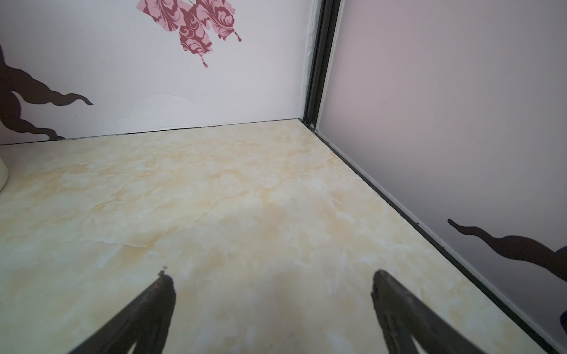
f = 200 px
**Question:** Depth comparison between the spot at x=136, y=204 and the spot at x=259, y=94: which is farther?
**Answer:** the spot at x=259, y=94

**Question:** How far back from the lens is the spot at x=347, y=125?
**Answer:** 45.5 centimetres

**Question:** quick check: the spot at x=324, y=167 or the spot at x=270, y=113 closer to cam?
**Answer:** the spot at x=324, y=167

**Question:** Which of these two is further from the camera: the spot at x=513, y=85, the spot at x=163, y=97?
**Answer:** the spot at x=163, y=97

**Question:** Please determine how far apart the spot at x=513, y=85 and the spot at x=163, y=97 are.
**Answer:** 54.4 centimetres

